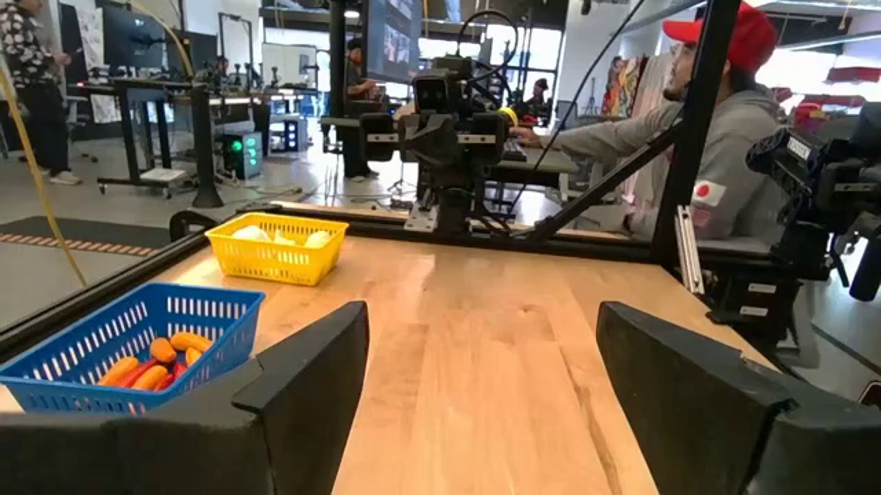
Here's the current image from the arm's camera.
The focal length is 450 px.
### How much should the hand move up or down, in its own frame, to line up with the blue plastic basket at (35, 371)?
down 120 millimetres

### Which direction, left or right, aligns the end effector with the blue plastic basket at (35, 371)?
left

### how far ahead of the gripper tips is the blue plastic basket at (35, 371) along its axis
152 millimetres

